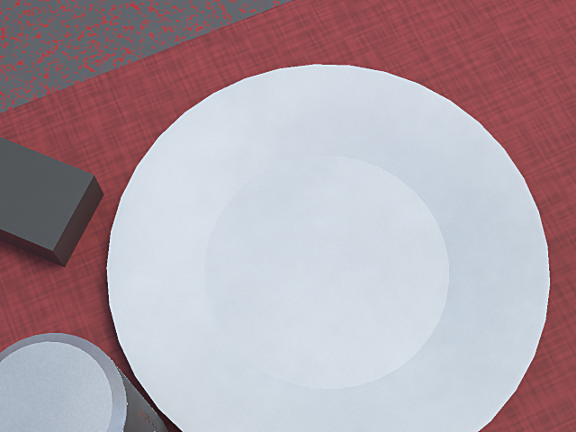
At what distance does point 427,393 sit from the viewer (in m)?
0.431

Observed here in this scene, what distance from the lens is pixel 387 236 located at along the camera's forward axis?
46.6cm

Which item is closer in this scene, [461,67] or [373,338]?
[373,338]

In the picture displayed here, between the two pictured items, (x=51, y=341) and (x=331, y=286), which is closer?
(x=51, y=341)

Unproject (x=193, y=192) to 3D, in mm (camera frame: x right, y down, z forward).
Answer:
(-48, -12, 468)

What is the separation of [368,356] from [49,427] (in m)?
0.182

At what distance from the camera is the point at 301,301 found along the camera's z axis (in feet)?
1.489

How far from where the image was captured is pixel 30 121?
1.622ft

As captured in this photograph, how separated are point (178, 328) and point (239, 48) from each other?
163 mm

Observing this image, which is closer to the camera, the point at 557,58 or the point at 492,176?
the point at 492,176

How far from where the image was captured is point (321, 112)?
482mm

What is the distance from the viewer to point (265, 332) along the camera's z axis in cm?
44.8

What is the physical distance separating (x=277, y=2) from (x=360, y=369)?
4.060 feet

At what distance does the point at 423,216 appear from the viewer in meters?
0.470

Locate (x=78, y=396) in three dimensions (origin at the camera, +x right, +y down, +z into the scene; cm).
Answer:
(-6.9, 6.0, 30.8)

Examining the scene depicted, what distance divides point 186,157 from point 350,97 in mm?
90

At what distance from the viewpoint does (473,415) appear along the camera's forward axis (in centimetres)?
42.0
